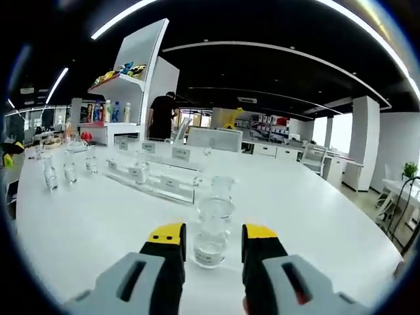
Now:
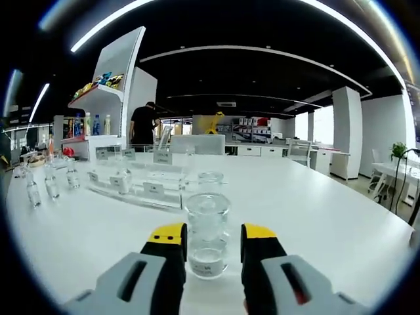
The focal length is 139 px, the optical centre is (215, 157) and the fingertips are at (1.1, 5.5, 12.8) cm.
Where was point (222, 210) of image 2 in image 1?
[227, 214]
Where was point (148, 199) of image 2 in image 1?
[163, 191]
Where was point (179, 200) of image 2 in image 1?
[192, 195]
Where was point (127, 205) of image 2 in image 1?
[143, 194]
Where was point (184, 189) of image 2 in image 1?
[197, 186]
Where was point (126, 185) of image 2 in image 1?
[143, 176]
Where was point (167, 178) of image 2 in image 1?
[183, 172]
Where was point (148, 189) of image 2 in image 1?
[165, 183]
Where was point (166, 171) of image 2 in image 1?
[183, 166]
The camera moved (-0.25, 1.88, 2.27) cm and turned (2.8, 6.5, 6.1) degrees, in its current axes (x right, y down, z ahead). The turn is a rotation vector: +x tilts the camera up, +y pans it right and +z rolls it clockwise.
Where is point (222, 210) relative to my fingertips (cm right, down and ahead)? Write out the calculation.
Same point in image 1: (227, 214)
Lens distortion: too large to triangulate
Estimated depth ~ 10.3 cm
Right of the camera ~ 0.5 cm
Down from the camera ~ 4.1 cm
Offset = (right, down, depth) - fingertips = (0.5, 4.1, 10.3) - (1.1, 5.5, 12.8) = (-0.6, -1.4, -2.5) cm
Between the fingers? maybe
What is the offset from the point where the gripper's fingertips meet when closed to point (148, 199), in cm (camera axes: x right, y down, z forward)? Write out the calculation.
Same point in image 1: (163, 191)
Lens distortion: too large to triangulate
Estimated depth ~ 26.4 cm
Right of the camera ~ -14.4 cm
Down from the camera ~ 8.9 cm
Offset = (right, down, depth) - fingertips = (-14.4, 8.9, 26.4) - (1.1, 5.5, 12.8) = (-15.5, 3.4, 13.6) cm
Between the fingers? no
